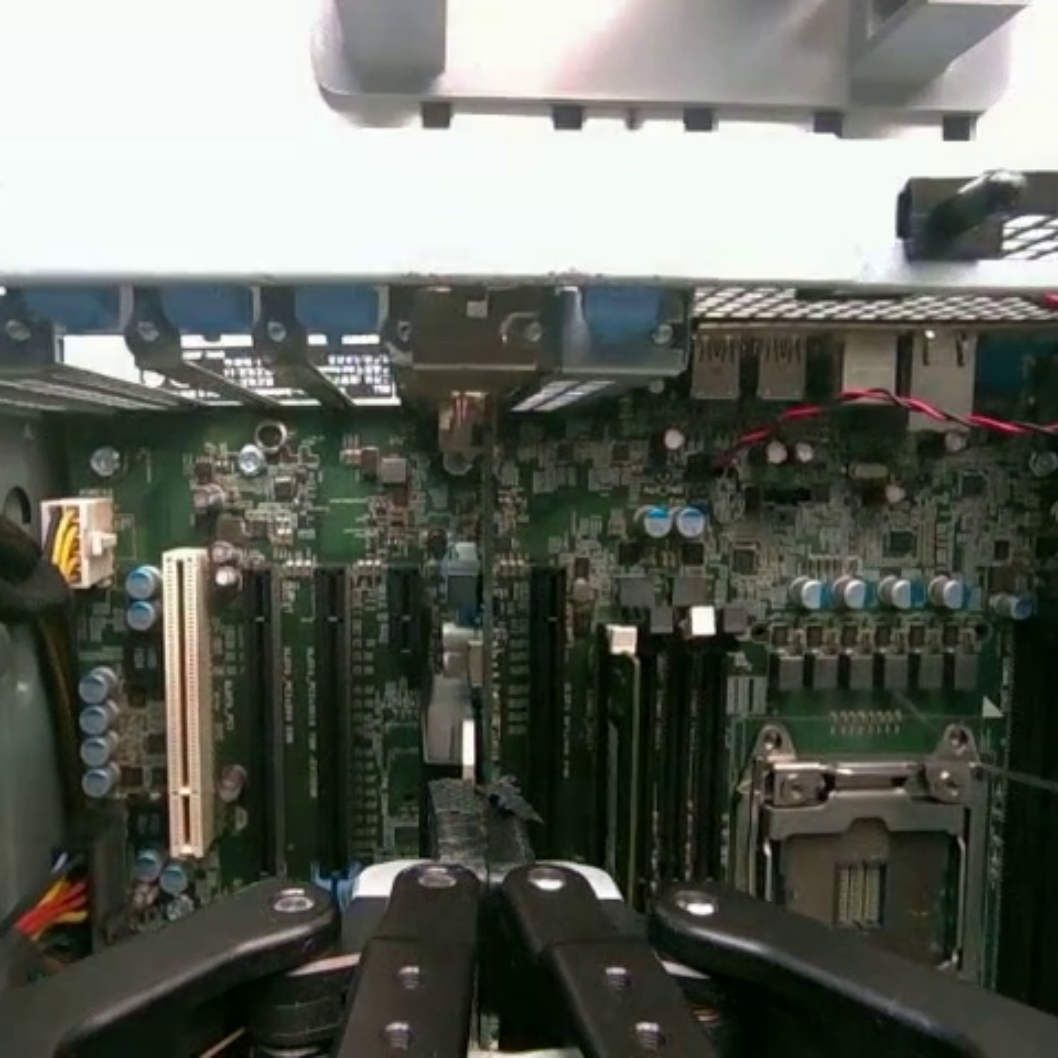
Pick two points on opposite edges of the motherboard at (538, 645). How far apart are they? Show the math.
True size ≈ 27.4 cm
Endpoints: (77, 633), (1012, 658)
Size in pixels = sqrt((1012 - 77)^2 + (658 - 633)^2) = 935 px
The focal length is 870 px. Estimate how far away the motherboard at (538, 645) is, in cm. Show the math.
Depth = focal length * true size / size in pixels = 870 * 27.4 / 935 = 25.5 cm
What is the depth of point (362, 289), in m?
0.127
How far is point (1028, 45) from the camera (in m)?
0.261
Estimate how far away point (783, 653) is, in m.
0.252
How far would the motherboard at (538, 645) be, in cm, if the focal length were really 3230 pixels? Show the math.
Depth = focal length * true size / size in pixels = 3230 * 27.4 / 935 = 94.7 cm
